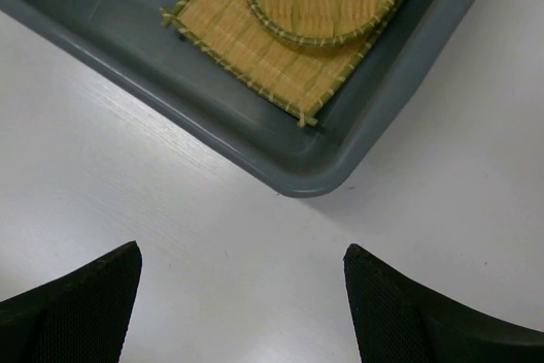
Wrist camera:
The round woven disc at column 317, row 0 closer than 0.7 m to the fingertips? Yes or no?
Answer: yes
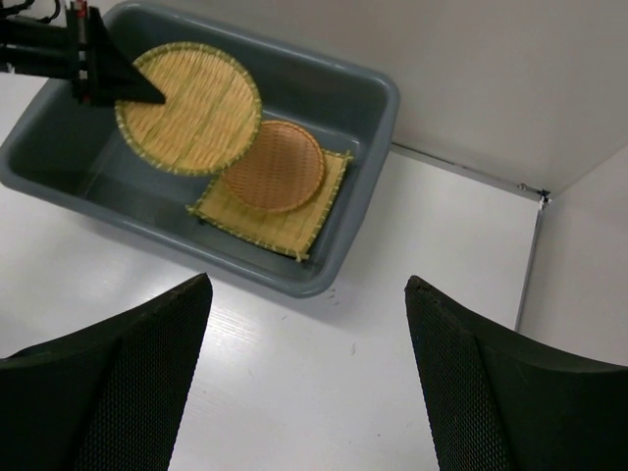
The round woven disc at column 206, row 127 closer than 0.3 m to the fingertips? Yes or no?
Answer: no
